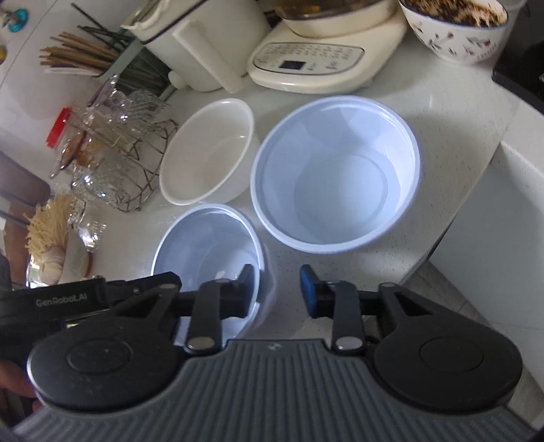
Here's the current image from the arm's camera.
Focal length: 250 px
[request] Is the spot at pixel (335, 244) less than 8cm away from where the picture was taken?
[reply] no
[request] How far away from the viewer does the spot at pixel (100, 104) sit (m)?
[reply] approximately 0.264m
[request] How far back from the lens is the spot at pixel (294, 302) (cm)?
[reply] approximately 18.5cm
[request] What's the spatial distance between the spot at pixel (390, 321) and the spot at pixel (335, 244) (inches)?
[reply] approximately 2.9in
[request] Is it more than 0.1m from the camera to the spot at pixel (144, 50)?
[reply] yes
